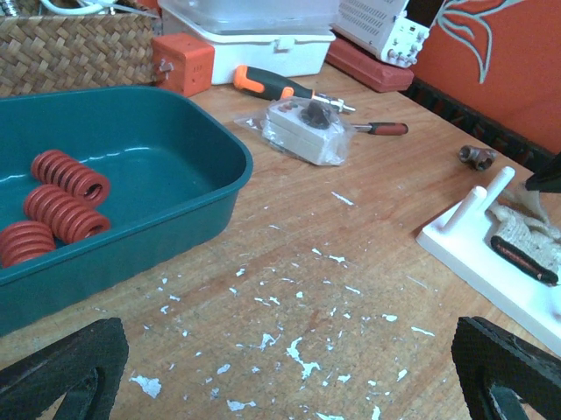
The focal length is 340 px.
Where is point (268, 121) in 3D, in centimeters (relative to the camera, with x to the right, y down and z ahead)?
(-2.1, -10.9, 39.9)

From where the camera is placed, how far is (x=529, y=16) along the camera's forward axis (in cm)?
56.8

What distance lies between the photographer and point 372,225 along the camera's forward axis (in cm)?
35.1

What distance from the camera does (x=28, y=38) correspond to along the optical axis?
0.312 meters

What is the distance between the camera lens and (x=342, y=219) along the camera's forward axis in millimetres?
346

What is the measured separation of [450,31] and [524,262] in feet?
1.750

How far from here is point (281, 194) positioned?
351 mm

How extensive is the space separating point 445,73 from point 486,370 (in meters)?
0.746

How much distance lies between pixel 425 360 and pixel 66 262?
0.797 feet

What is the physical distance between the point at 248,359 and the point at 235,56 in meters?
0.412

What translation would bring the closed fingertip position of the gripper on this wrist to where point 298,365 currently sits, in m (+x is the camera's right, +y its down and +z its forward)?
(0.007, 0.066, 0.129)

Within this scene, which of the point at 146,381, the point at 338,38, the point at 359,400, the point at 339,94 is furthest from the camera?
the point at 338,38

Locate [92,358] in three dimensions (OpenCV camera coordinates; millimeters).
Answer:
(-46, 34, 80)

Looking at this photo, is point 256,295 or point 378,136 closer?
point 256,295

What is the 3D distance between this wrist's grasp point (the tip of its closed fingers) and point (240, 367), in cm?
13.7

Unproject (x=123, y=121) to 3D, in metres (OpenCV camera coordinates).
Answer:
(-0.151, -0.086, 0.314)

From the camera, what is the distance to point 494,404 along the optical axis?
0.259 feet

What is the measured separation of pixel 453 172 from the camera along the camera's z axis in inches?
18.99

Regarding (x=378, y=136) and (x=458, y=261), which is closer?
(x=458, y=261)

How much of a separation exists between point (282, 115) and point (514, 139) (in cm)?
46.6

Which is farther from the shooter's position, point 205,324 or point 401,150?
point 401,150

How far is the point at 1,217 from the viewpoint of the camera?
24.6 centimetres

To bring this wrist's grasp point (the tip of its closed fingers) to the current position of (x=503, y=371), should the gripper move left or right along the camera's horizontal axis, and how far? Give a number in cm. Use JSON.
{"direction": "right", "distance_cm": 4.6}

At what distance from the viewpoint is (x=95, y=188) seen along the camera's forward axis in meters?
0.276

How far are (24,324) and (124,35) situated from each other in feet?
1.039

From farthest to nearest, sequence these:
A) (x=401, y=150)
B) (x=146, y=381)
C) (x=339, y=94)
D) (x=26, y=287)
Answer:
1. (x=339, y=94)
2. (x=401, y=150)
3. (x=146, y=381)
4. (x=26, y=287)

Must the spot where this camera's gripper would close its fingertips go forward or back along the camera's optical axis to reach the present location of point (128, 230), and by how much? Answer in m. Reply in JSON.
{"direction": "forward", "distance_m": 0.094}
